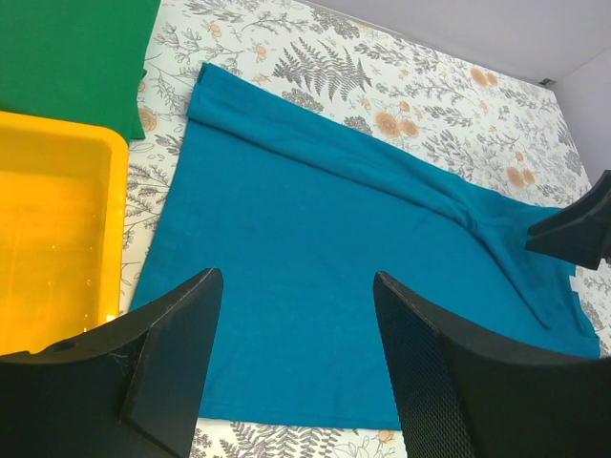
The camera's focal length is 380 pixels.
the cloth at (287, 199) sideways correction: 1.1 centimeters left.
the cloth at (287, 199) distance from lens: 39.5 centimeters.
